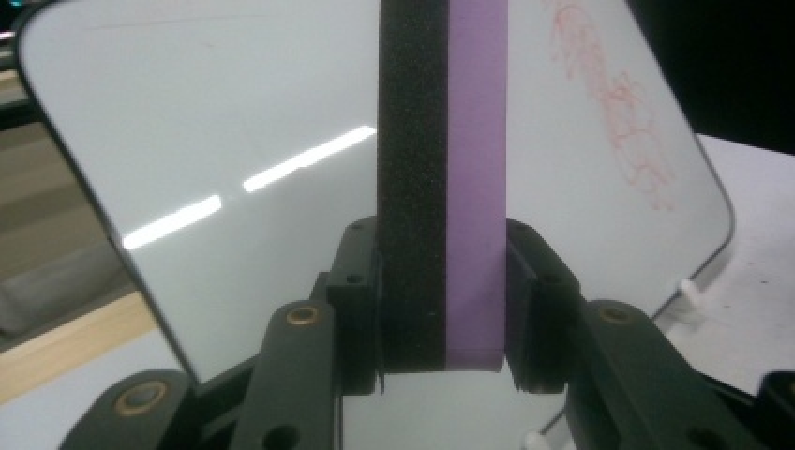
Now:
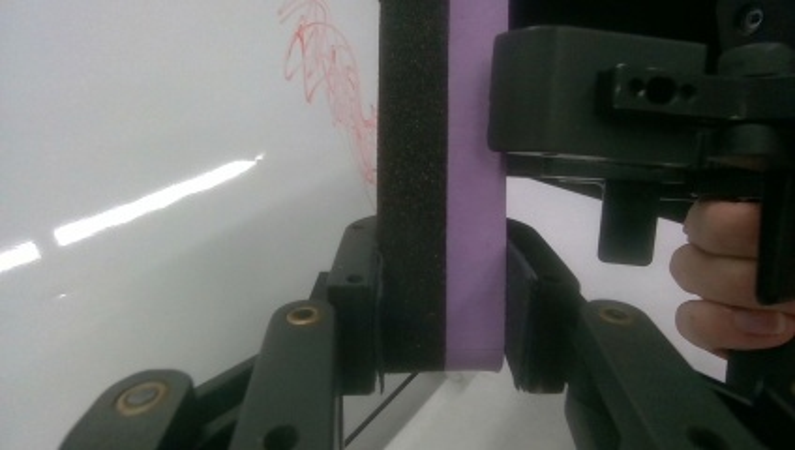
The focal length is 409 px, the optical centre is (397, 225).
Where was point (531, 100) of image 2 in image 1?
moved
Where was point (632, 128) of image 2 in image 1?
moved
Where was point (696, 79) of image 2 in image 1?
moved
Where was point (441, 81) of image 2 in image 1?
moved
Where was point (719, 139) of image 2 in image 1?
moved
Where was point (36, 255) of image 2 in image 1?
hidden
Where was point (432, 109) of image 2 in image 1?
moved
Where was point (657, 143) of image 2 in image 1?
moved
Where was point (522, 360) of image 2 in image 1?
on the gripper
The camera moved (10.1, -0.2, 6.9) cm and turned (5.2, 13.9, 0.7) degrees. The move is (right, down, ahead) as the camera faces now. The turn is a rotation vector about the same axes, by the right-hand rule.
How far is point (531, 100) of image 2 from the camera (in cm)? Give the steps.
Match in image 1: it moved, so can't triangulate
Depth ≈ 8.0 cm
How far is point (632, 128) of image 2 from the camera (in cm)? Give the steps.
Match in image 1: it moved, so can't triangulate
Depth ≈ 8.1 cm
